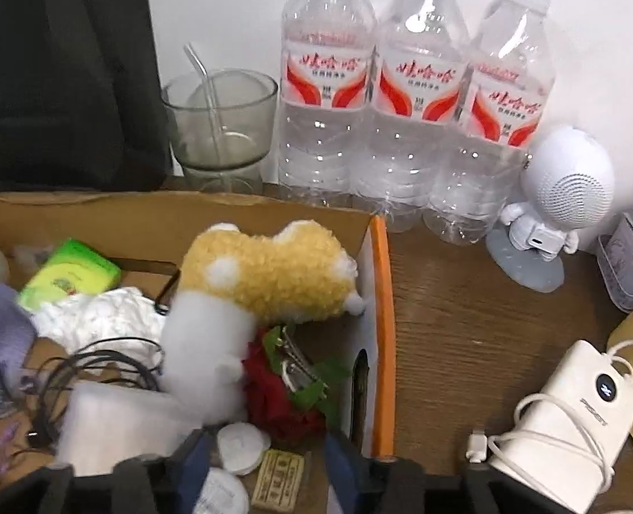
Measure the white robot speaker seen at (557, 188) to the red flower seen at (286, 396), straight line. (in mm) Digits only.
245
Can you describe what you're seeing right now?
I see an open cardboard box holding a plush toy, a red flower, cables and other odds and ends on a wooden surface, with water bottles, a glass, a small white figure-shaped device and a white power bank around it.
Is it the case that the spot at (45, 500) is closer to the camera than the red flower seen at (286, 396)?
Yes.
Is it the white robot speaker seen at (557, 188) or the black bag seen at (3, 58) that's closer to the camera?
black bag
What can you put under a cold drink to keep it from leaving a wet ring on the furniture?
A coaster.
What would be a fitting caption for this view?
A box of assorted odds and ends on a cluttered wooden desktop.
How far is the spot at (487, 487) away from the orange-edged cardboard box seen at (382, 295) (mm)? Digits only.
139
